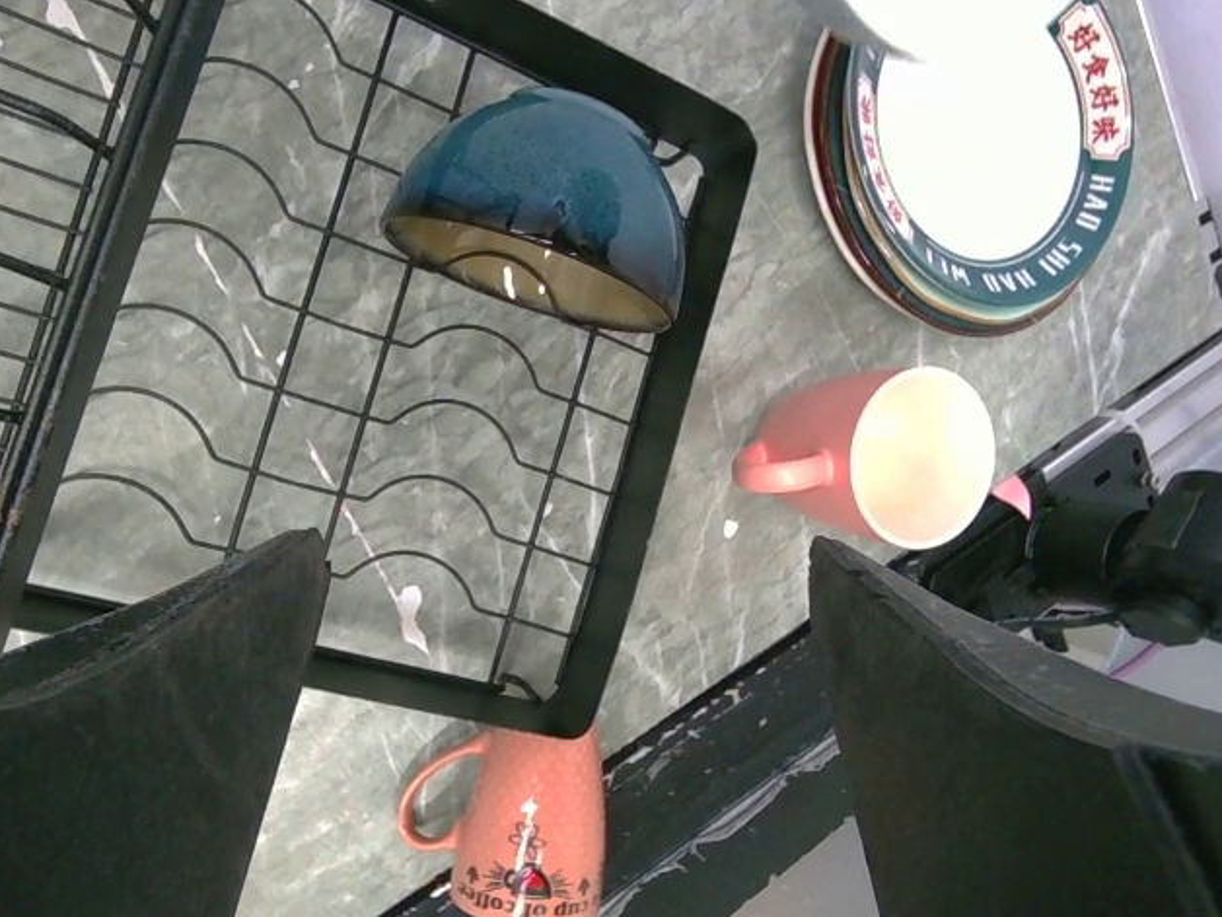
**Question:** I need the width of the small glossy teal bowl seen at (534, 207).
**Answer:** 10.3 centimetres

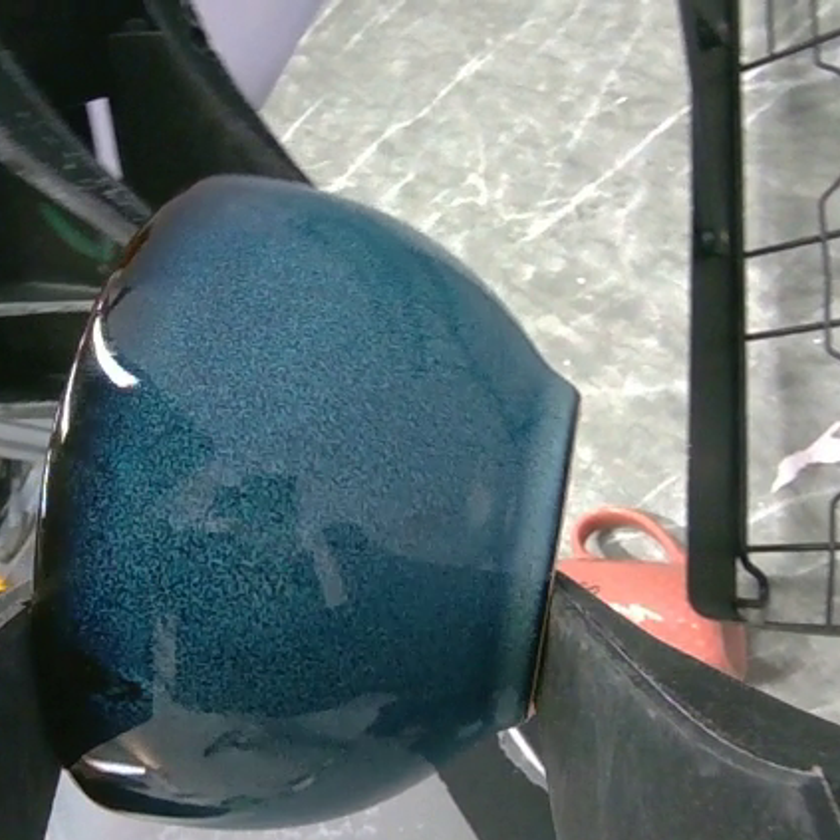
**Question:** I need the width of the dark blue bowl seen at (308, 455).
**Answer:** 7.2 centimetres

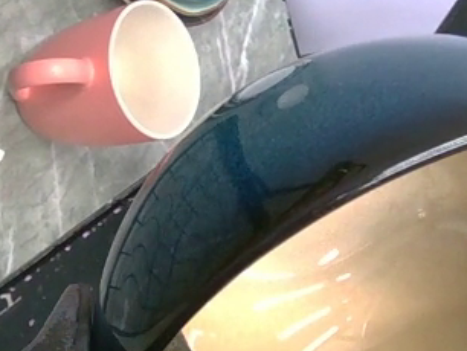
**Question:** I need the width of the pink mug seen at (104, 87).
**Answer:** 7.3 centimetres

